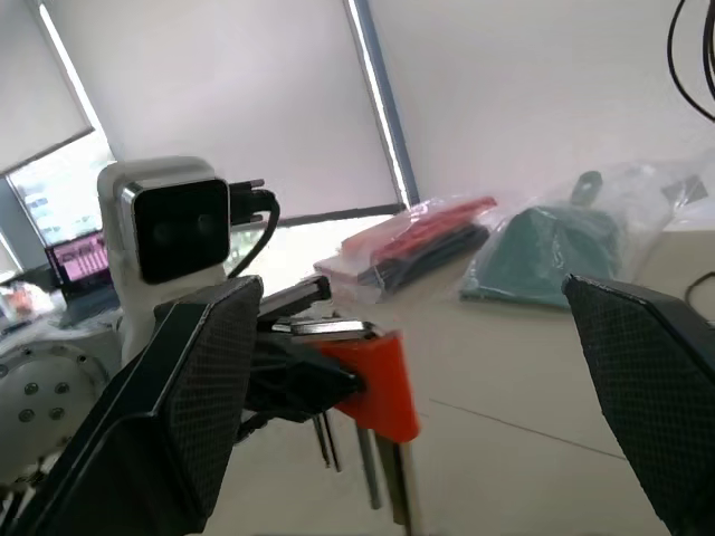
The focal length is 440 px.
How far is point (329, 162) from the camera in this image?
47.96 inches

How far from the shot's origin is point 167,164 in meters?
0.174

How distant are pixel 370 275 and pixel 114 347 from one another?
0.447 metres

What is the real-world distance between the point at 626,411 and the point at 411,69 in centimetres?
98.8

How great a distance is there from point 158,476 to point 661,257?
1.862ft

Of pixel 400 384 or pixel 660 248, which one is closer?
pixel 400 384

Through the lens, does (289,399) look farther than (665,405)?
Yes

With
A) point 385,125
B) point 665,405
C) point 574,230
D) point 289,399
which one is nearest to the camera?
point 665,405

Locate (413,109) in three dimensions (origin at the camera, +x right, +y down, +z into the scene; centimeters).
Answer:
(13.5, -35.3, 100.3)

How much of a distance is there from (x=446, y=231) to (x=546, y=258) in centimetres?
19.6

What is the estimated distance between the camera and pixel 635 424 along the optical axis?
0.077 meters

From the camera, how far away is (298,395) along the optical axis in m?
0.140

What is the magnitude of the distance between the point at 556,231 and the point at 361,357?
45.1 cm

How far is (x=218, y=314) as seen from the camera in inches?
3.06

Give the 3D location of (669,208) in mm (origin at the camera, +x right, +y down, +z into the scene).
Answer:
(384, -70, 538)

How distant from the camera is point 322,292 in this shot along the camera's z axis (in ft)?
0.711

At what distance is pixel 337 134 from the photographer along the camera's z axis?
1.153 metres

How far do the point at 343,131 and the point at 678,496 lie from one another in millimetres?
1138

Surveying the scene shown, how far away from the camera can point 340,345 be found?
141mm

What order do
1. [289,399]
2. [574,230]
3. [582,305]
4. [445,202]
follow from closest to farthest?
1. [582,305]
2. [289,399]
3. [574,230]
4. [445,202]

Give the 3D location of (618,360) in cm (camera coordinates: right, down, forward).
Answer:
(4.9, 1.7, 8.2)

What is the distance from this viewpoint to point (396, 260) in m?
0.636
